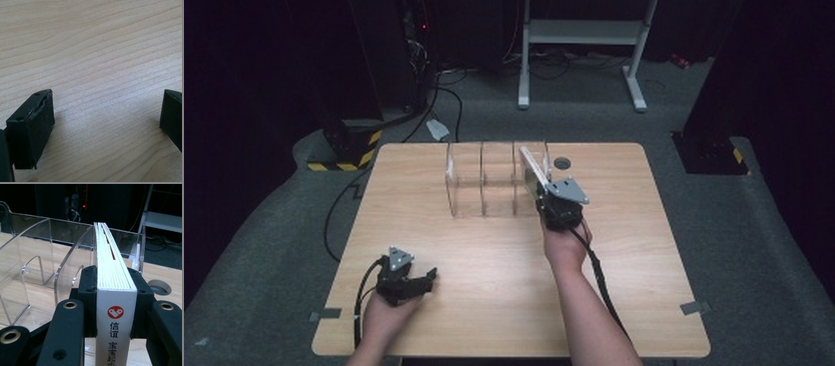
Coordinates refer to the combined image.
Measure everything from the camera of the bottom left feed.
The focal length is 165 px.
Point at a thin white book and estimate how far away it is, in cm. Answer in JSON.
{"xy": [113, 283], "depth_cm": 7.7}
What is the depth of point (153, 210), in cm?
165.2
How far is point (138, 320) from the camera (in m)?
0.080
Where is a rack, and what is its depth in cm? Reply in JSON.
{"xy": [4, 270], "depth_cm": 20.6}
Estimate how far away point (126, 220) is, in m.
1.608
